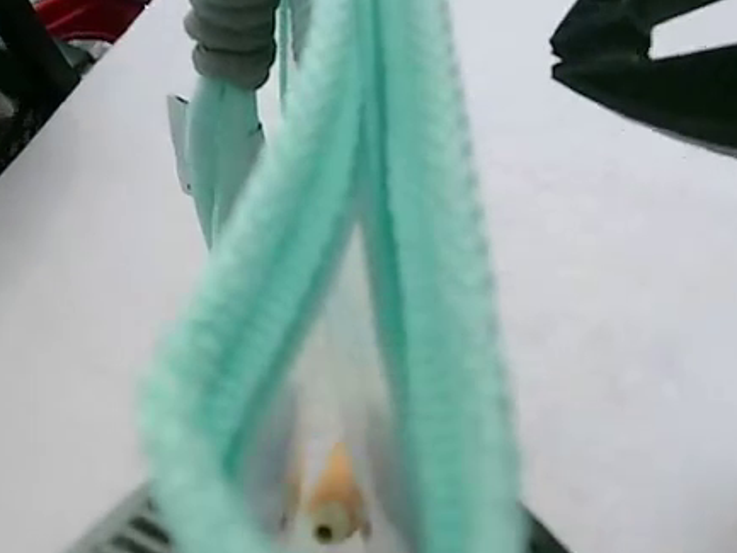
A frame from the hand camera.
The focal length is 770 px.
<question>What depth would a depth sensor at the camera report for the surface at column 710, row 433, in m?</question>
<answer>0.277 m from the camera.</answer>
<question>distance from camera to the surface at column 734, row 68, in m?</question>
<answer>Maybe 0.107 m.</answer>
<question>Guess how far the surface at column 118, row 482 is from the lens. Give it in m.</question>
<answer>0.369 m or so.</answer>
